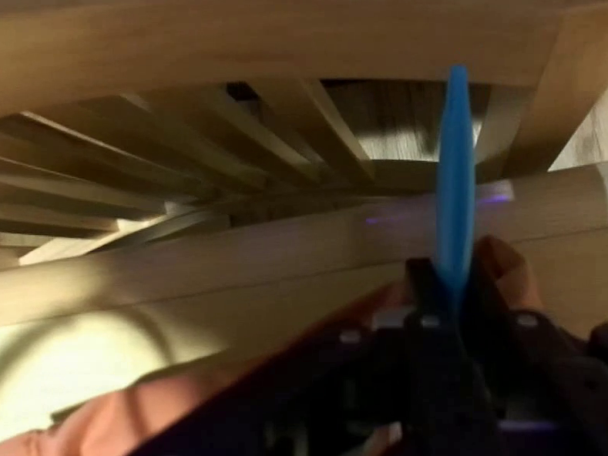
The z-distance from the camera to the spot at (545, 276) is 0.229m.
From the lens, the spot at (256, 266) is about 0.254m away.
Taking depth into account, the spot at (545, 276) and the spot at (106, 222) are 0.301m apart.
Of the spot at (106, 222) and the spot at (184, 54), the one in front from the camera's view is the spot at (184, 54).
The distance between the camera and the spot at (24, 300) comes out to 0.277m.
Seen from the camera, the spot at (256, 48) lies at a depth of 0.175m.
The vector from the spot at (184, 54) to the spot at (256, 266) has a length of 0.104m.
